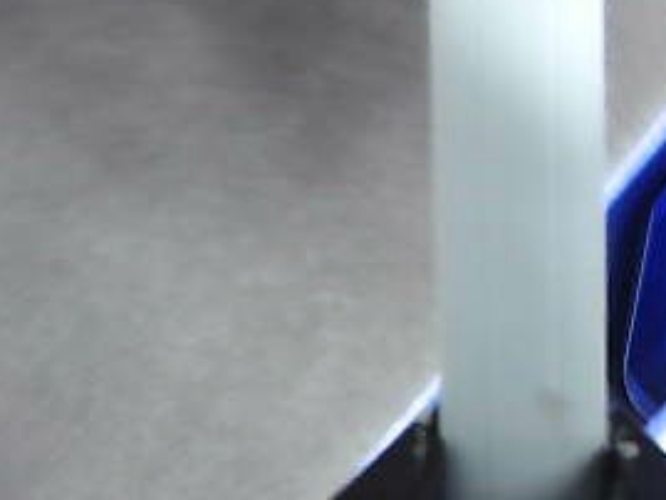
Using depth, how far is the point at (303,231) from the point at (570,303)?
The segment joining the point at (303,231) and the point at (570,303) has a length of 6.7 in.

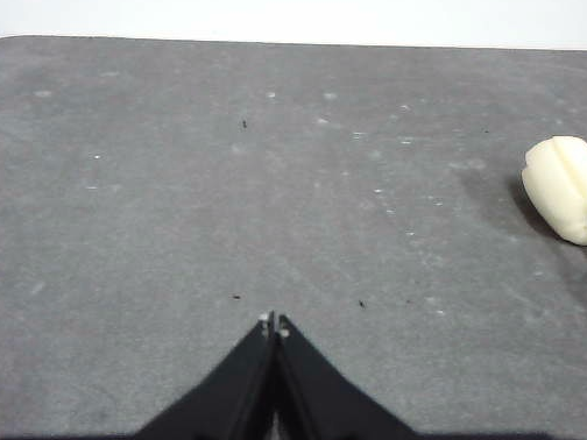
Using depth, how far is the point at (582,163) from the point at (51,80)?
The segment joining the point at (582,163) and the point at (51,80) has a length of 20.4 in.

